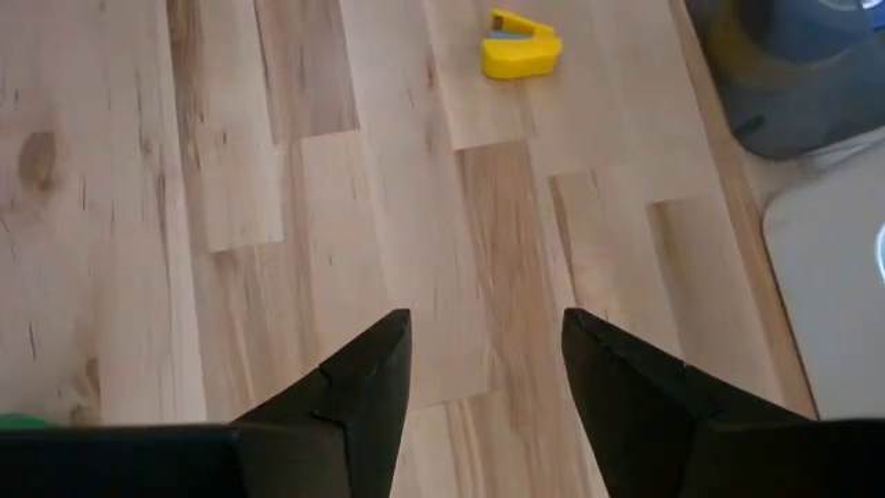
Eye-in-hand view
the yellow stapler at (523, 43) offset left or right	2.3 centimetres right.
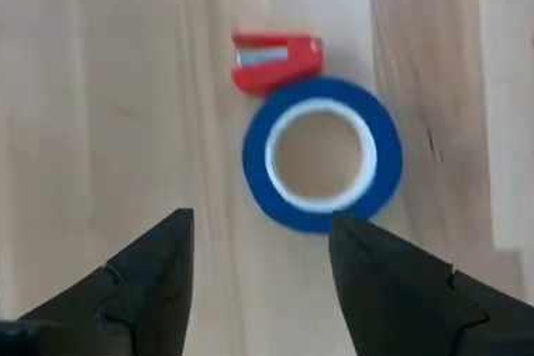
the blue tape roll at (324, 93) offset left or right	3.0 centimetres right.
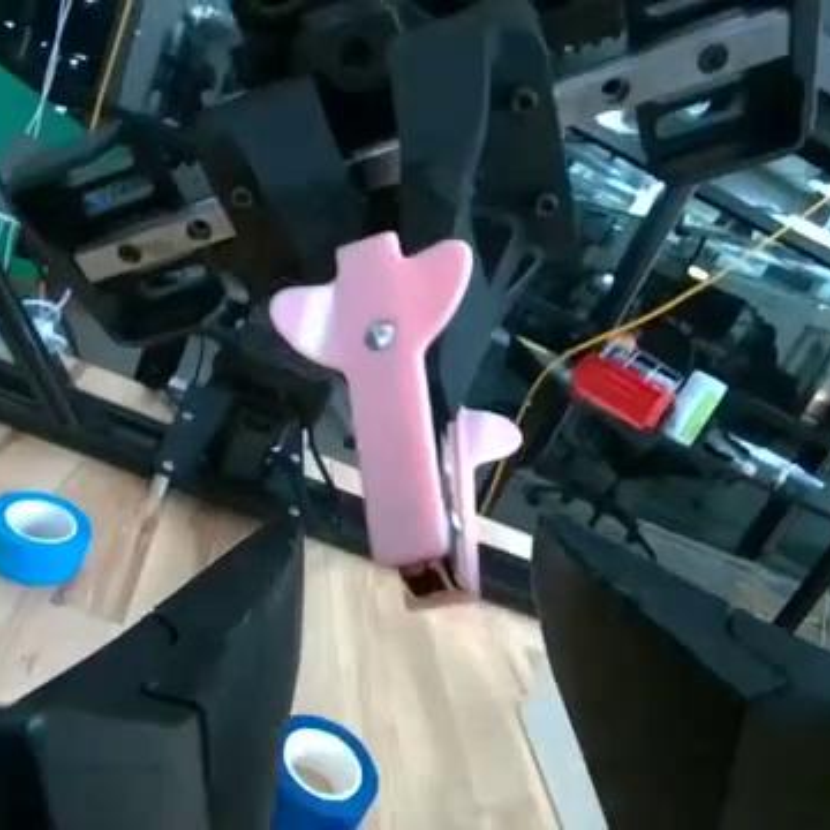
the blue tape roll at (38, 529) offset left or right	20.3 centimetres left.
